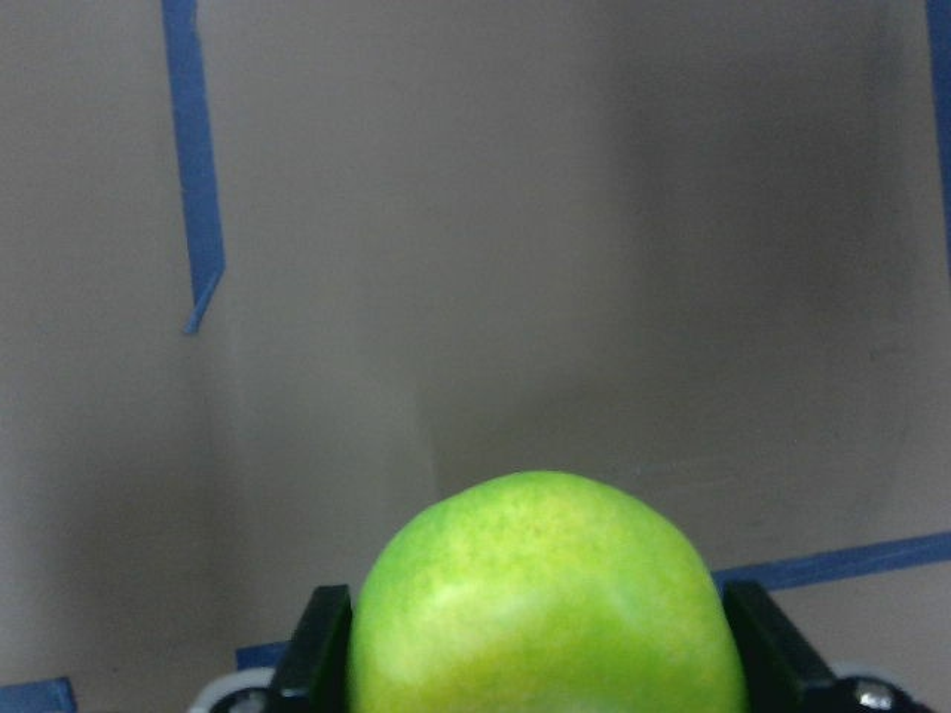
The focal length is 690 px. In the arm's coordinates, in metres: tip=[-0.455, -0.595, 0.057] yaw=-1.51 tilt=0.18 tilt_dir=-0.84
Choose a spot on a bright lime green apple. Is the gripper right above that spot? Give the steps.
Bright lime green apple: pixel (540, 593)
Where the gripper would land: (532, 606)
Error right in the picture: about -0.002 m
Error up in the picture: about 0.007 m
Picture right, in the arm's axes = (cos(yaw), sin(yaw)) = (cos(-1.51), sin(-1.51)) = (0.061, -0.998)
Picture up, in the arm's axes = (-sin(yaw), cos(yaw)) = (0.998, 0.061)
Move = error right * picture right + error up * picture up = -0.002 * (0.061, -0.998) + 0.007 * (0.998, 0.061) = (0.007, 0.002) m
Goal = tip + move = (-0.455, -0.595) + (0.007, 0.002) = (-0.448, -0.593) m
Length of the move = sqrt(0.007^2 + 0.002^2) = 0.007 m
Lined up (within 0.02 m)? 0.007 < 0.02, so yes
